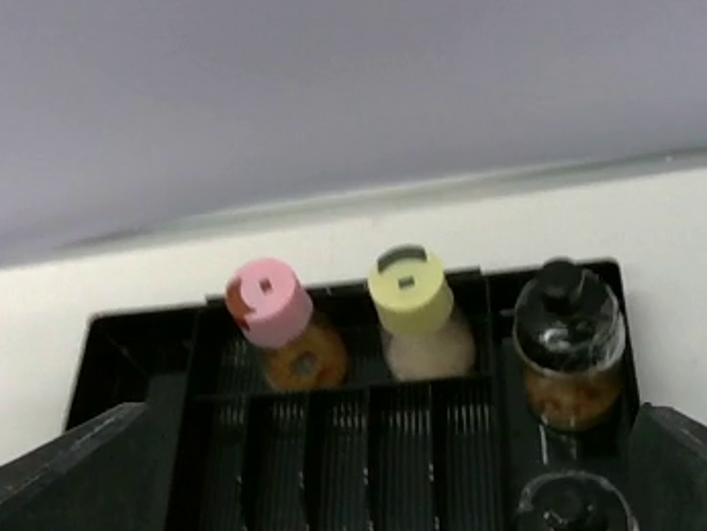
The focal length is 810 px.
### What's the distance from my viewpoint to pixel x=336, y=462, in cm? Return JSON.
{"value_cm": 53.8}

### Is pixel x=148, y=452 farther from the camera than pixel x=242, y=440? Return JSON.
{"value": false}

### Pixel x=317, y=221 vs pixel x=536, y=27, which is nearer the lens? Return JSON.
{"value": "pixel x=536, y=27"}

